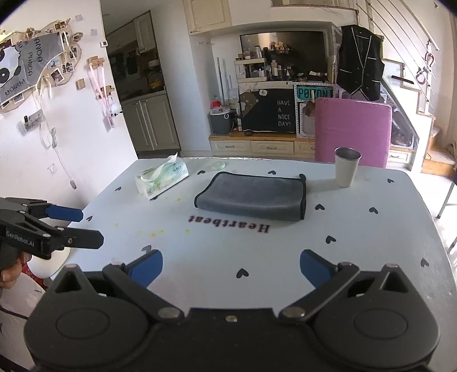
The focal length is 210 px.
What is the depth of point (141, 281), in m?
0.100
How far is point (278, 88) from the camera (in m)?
1.917
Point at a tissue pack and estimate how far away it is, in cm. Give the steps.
Pixel: (156, 180)
Edges: (156, 166), (168, 188)
Size in the image = √((168 - 156)² + (188 - 166)²) = 25 px
Physical size ≈ 8.6 cm
Distance from the camera = focal length · physical size / size in the image = 210 · 8.6 / 25 = 72.2 cm
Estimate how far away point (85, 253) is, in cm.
50.5
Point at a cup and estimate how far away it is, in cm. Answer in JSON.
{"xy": [343, 155], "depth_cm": 57.7}
